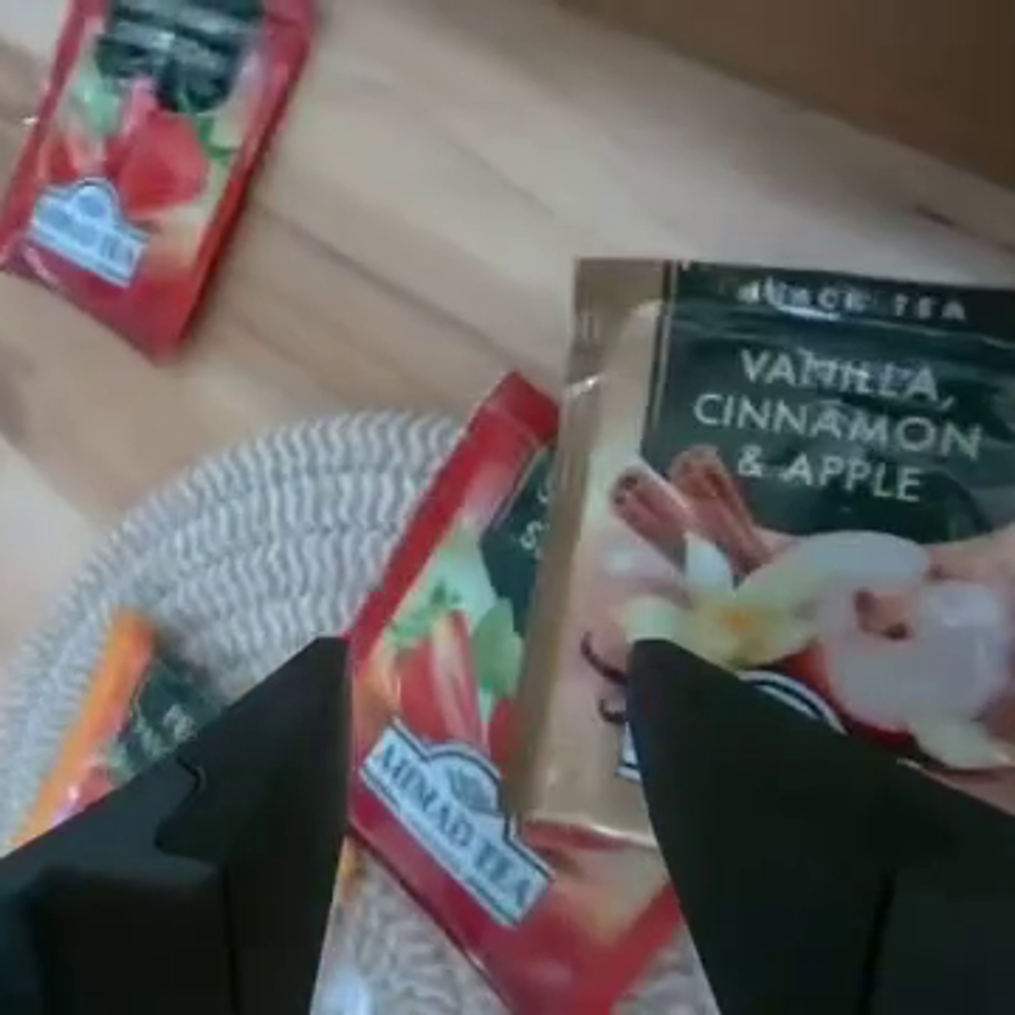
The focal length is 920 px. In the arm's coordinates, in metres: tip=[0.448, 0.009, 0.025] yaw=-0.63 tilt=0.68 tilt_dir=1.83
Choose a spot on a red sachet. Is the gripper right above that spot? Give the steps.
Red sachet: at (469, 703)
Where the gripper would land: (563, 650)
Error right in the picture ≈ -0.015 m
Error up in the picture ≈ -0.008 m
Picture right, in the arm's axes = (cos(yaw), sin(yaw)) = (cos(-0.63), sin(-0.63)) = (0.808, -0.589)
Picture up, in the arm's axes = (-sin(yaw), cos(yaw)) = (0.589, 0.808)
Move = error right × picture right + error up × picture up = -0.015 × (0.808, -0.589) + (-0.008) × (0.589, 0.808) = (-0.017, 0.002) m
New position = tip + move = (0.448, 0.009) + (-0.017, 0.002) = (0.431, 0.011) m
Length of the move = √((-0.017)² + 0.002²) = 0.017 m
Lined up (within 0.02 m)? 0.017 < 0.02, so yes
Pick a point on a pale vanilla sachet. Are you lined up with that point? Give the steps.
Pale vanilla sachet: at (852, 537)
Where the gripper would land: (563, 650)
Error right in the picture ≈ 0.037 m
Error up in the picture ≈ 0.016 m
Picture right, in the arm's axes = (cos(yaw), sin(yaw)) = (cos(-0.63), sin(-0.63)) = (0.808, -0.589)
Picture up, in the arm's axes = (-sin(yaw), cos(yaw)) = (0.589, 0.808)
Move = error right × picture right + error up × picture up = 0.037 × (0.808, -0.589) + 0.016 × (0.589, 0.808) = (0.039, -0.009) m
New position = tip + move = (0.448, 0.009) + (0.039, -0.009) = (0.487, 0.000) m
Length of the move = √(0.039² + (-0.009)²) = 0.040 m
Lined up (within 0.02 m)? 0.040 ≥ 0.02, so no
